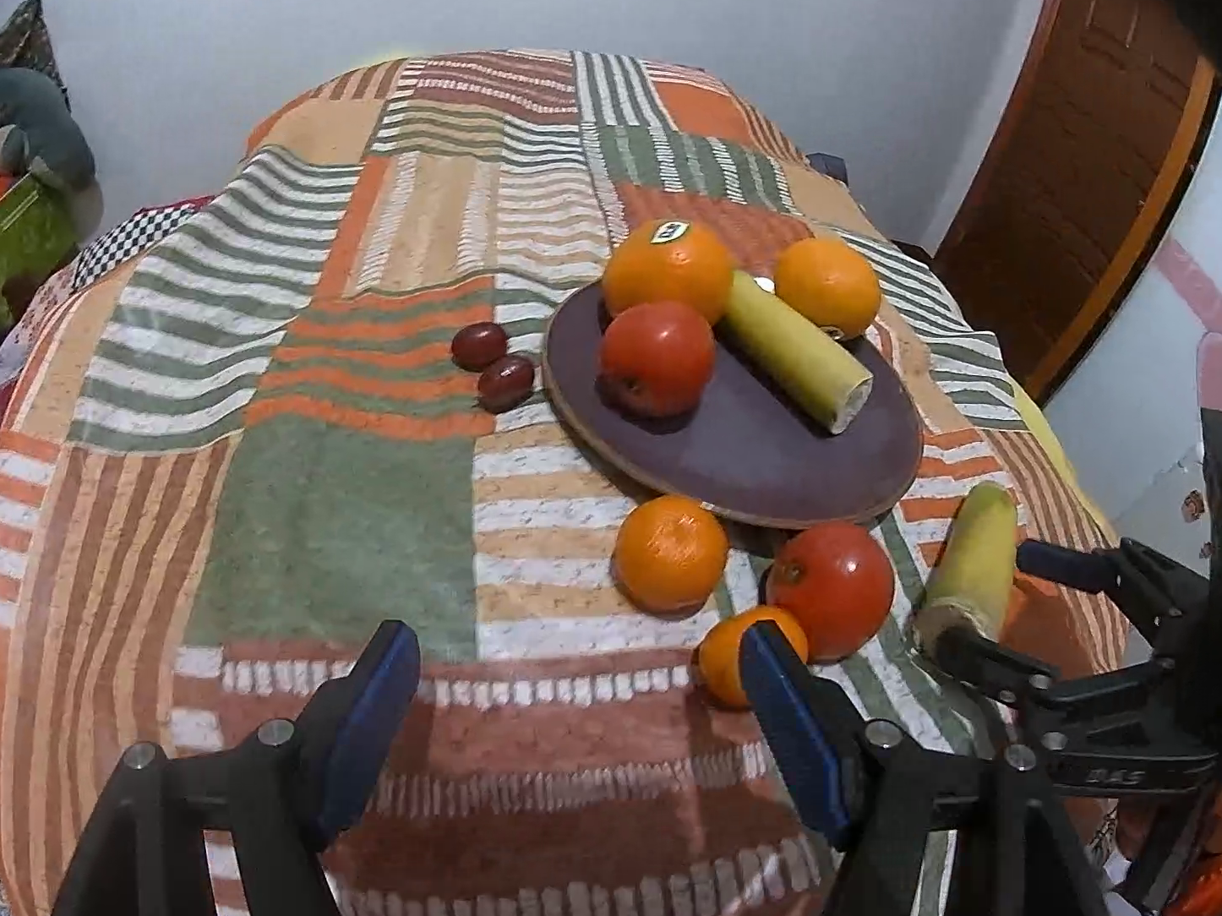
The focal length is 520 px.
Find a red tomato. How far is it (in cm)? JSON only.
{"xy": [655, 357], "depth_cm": 19.7}
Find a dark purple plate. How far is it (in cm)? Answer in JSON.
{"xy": [790, 445], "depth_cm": 22.7}
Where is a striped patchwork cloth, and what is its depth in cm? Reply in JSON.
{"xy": [327, 496], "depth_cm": 17.7}
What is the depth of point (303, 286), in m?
0.27
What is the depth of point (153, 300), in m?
0.20
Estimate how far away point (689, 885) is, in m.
0.10
